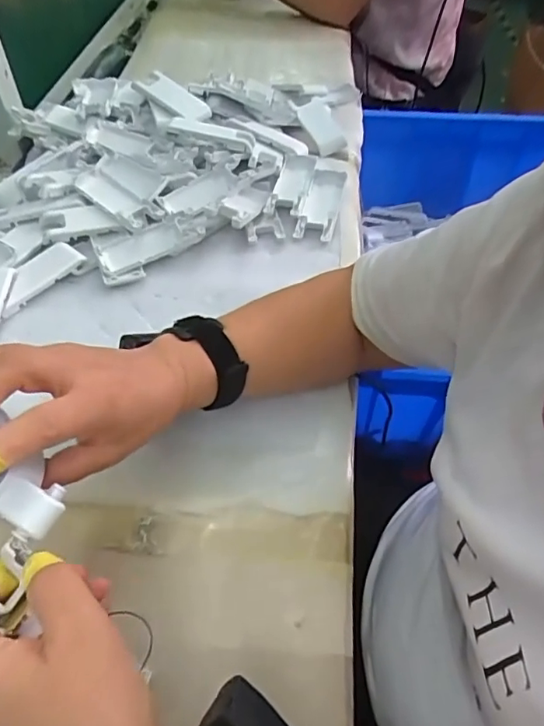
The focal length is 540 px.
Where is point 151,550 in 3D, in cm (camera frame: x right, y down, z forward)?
(-8.1, 12.6, 36.3)

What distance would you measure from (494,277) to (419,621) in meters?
0.255

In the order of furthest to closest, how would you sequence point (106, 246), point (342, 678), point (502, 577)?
point (106, 246)
point (342, 678)
point (502, 577)

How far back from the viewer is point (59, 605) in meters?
0.231

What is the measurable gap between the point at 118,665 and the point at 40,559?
0.071m

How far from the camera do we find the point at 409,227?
35.71 inches

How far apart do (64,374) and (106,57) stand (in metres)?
0.725

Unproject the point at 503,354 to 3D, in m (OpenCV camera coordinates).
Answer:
(0.127, -0.005, 0.296)

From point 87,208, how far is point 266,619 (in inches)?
16.69

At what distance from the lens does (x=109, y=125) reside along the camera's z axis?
0.622 meters

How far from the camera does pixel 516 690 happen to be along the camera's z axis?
0.247 metres

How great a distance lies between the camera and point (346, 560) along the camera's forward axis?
1.185 feet

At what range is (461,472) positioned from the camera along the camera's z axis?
1.037 feet

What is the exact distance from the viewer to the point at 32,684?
0.698ft

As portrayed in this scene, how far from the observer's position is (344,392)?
443mm

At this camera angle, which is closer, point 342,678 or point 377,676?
point 342,678

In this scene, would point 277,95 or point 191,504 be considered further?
point 277,95

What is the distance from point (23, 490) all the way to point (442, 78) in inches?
44.68

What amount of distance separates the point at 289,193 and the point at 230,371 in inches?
11.76

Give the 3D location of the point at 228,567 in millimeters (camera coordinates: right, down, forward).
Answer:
(-28, 135, 356)

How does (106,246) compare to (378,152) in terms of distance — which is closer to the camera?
(106,246)

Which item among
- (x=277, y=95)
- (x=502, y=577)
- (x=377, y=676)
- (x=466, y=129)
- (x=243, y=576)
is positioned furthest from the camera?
(x=466, y=129)

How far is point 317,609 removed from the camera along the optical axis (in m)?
0.340
